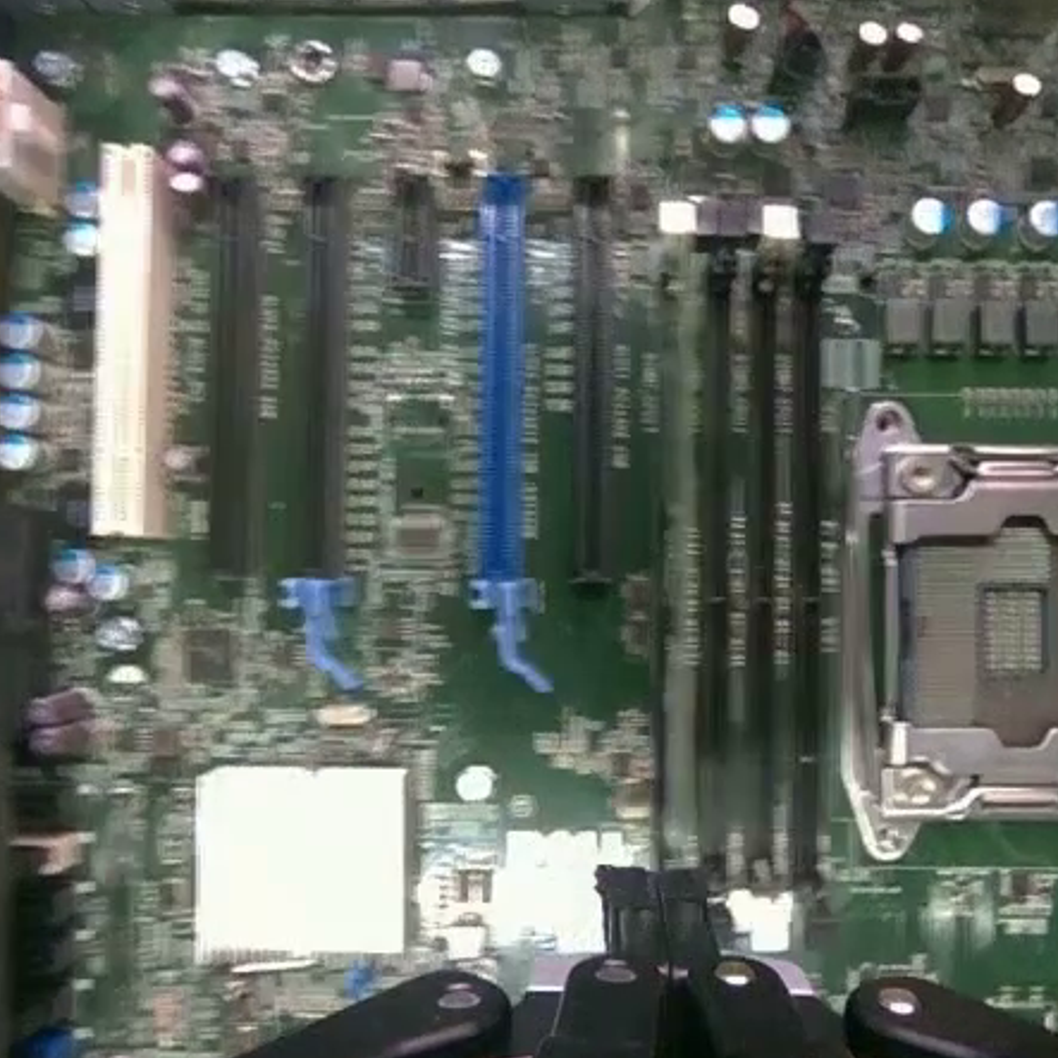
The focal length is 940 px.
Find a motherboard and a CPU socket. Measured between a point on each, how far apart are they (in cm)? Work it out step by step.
Motherboard: at (614, 419), depth ~ 21.6 cm
CPU socket: at (1023, 677), depth ~ 21.2 cm
Offset in the image plane ~ 10.9 cm
Depth offset = 21.6 - 21.2 = 0.4 cm
Straight-line distance = sqrt(offset in the image plane**2 + depth offset**2) = sqrt(10.9**2 + 0.4**2) = 10.9 cm
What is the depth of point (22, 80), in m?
0.203
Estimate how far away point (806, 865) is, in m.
0.211
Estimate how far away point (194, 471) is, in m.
0.215
